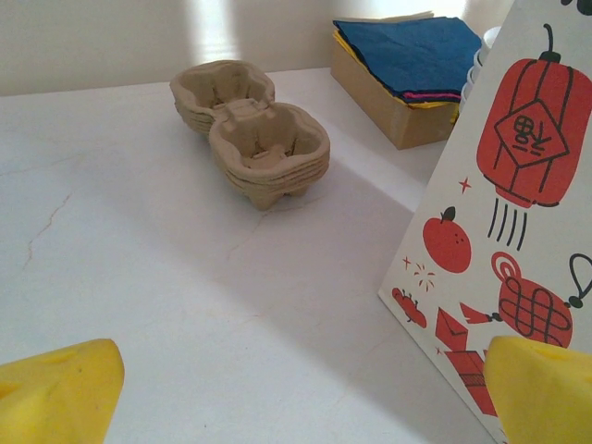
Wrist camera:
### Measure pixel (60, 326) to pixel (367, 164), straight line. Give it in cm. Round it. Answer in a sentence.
A straight line from pixel (60, 326) to pixel (367, 164) would be 34 centimeters long.

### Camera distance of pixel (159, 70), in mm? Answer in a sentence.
The distance from the camera to pixel (159, 70) is 554 millimeters.

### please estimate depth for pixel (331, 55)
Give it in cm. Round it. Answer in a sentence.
Relative to the camera, pixel (331, 55) sits at a depth of 61 centimeters.

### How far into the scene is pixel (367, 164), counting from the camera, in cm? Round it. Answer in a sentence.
The camera is separated from pixel (367, 164) by 43 centimeters.

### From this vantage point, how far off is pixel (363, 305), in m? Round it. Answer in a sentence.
The distance from the camera to pixel (363, 305) is 0.31 meters.

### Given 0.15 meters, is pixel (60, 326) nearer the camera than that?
No

